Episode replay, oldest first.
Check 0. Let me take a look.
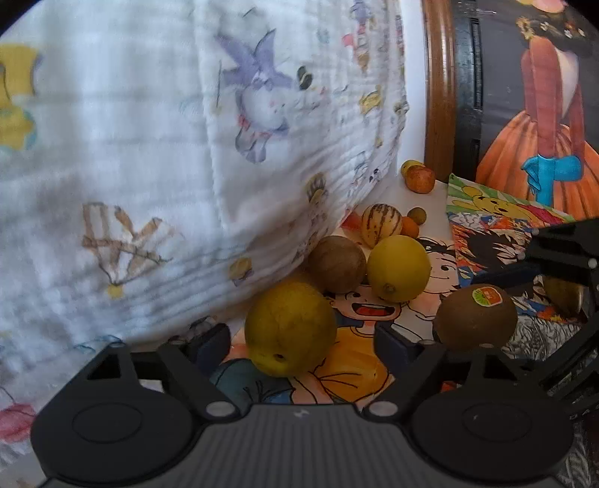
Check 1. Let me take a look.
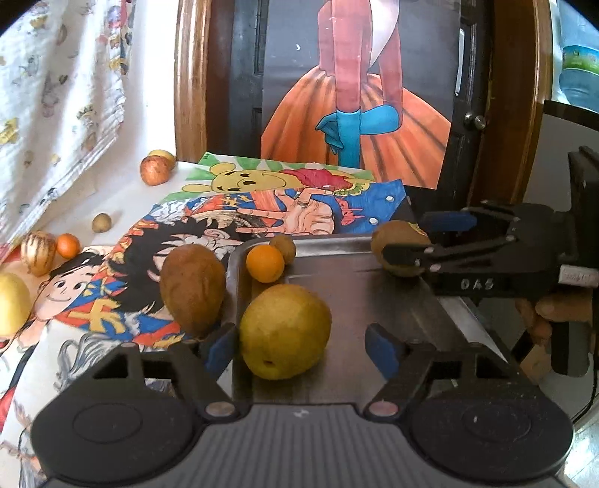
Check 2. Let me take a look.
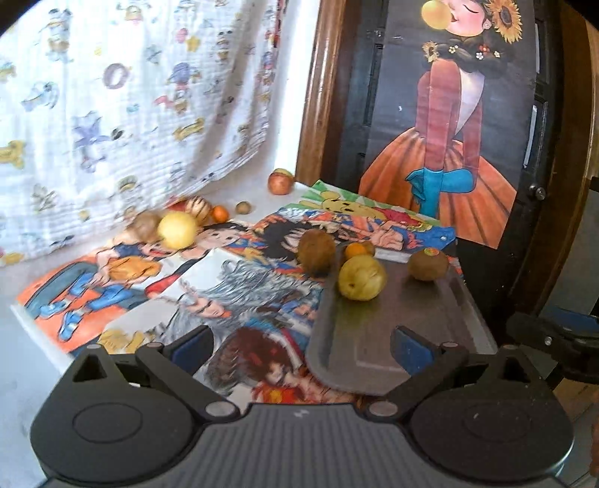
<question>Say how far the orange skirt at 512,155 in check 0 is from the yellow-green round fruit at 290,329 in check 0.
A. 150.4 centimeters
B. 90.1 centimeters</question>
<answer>B</answer>
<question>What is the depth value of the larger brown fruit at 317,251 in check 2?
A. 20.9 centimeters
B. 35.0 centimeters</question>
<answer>B</answer>
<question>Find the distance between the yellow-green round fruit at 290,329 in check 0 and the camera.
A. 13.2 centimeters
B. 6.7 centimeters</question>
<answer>A</answer>
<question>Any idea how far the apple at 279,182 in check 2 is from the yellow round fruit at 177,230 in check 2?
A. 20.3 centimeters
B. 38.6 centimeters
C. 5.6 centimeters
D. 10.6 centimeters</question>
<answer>B</answer>
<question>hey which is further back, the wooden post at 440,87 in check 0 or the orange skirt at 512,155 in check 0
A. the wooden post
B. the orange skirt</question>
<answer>B</answer>
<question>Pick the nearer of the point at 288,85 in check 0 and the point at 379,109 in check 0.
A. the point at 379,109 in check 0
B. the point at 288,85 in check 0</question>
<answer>B</answer>
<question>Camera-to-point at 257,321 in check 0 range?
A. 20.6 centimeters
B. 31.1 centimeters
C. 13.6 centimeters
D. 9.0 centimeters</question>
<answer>C</answer>
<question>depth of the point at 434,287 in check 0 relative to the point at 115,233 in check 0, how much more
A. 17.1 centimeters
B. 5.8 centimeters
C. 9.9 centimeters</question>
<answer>A</answer>
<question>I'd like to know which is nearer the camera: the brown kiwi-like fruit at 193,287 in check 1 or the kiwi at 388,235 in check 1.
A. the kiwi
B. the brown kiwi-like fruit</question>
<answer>B</answer>
